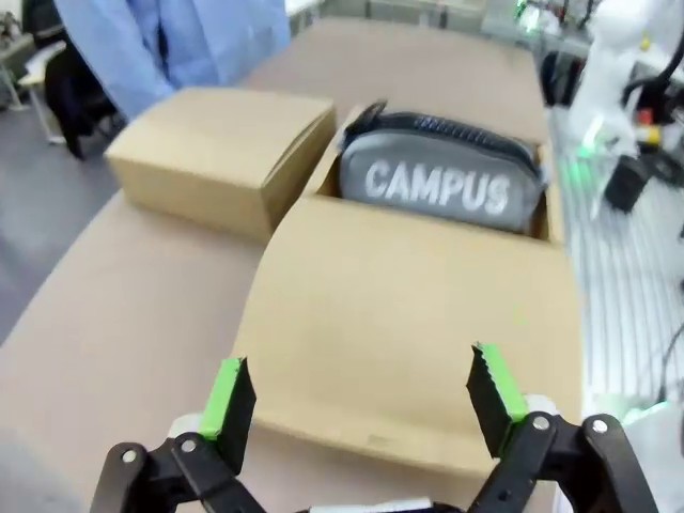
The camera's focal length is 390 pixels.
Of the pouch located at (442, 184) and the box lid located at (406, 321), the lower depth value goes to the box lid.
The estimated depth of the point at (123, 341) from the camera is thirty-five centimetres.
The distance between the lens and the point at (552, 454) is eight centimetres.
